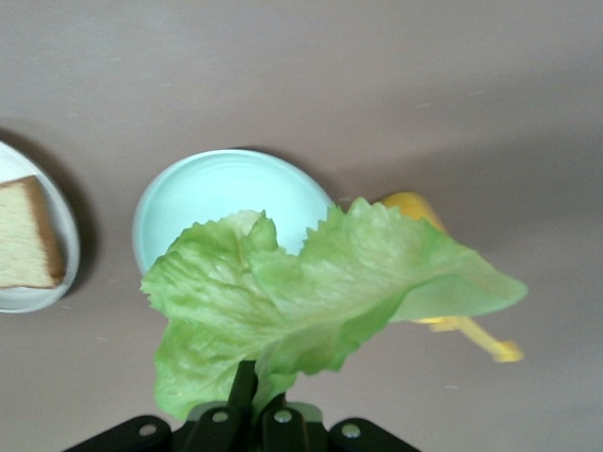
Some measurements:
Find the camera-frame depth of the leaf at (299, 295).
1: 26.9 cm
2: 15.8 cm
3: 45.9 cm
2

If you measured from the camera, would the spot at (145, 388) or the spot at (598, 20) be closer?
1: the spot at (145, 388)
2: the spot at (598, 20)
2

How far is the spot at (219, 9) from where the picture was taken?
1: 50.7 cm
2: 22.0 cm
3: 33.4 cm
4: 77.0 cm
3

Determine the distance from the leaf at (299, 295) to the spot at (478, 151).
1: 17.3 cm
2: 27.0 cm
2

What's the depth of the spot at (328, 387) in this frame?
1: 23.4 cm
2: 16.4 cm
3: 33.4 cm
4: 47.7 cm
4

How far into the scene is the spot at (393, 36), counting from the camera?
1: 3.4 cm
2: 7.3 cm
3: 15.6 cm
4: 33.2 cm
4

